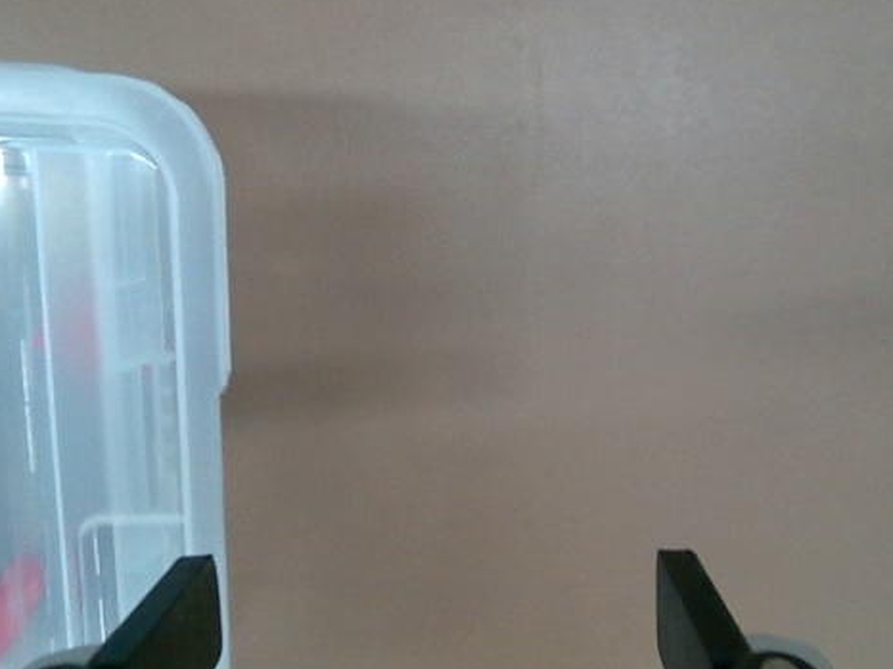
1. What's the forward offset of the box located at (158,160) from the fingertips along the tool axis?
About 3.8 in
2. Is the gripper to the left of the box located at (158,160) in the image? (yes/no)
No
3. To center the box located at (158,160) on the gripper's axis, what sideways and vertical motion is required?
3.9 in to the left; 3.7 in up
